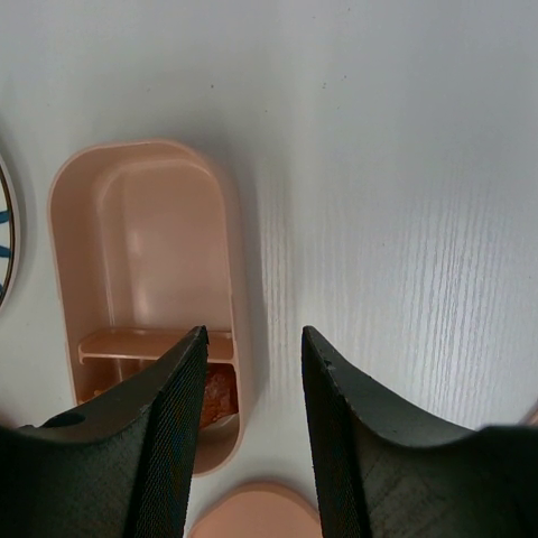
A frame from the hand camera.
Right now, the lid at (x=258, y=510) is 190 mm from the gripper tips.
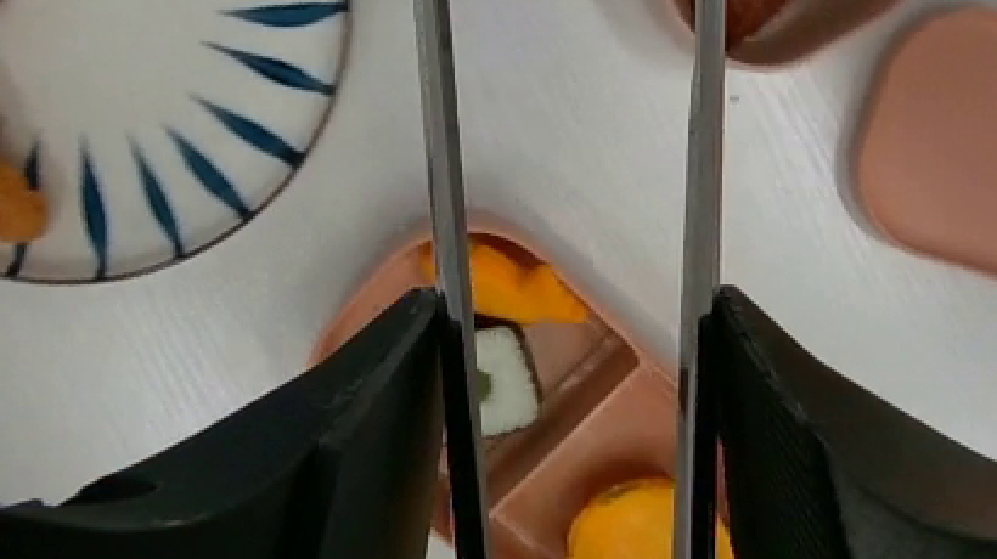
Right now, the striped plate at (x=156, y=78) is 250 mm from the gripper tips.
